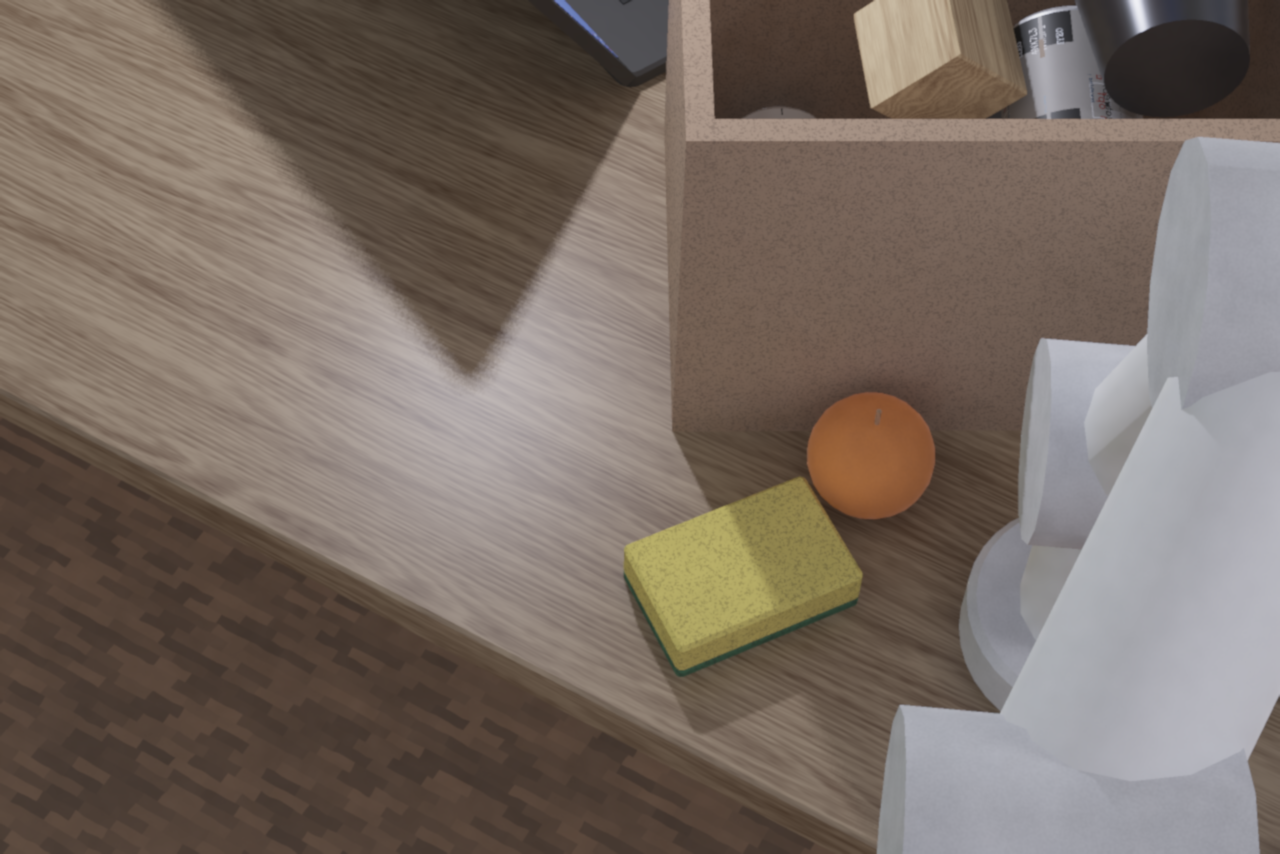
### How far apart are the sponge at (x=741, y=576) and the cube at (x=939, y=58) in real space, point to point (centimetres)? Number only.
25.5

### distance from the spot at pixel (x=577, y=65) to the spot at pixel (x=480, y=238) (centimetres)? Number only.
13.4

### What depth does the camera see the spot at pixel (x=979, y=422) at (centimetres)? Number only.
113.2

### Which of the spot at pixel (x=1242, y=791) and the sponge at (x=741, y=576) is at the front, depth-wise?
spot at pixel (x=1242, y=791)

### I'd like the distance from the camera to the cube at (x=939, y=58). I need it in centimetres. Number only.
103.7

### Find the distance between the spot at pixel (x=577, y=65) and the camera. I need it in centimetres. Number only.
127.2

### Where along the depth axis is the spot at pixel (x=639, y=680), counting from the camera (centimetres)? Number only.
105.7

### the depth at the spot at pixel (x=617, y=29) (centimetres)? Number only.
127.1

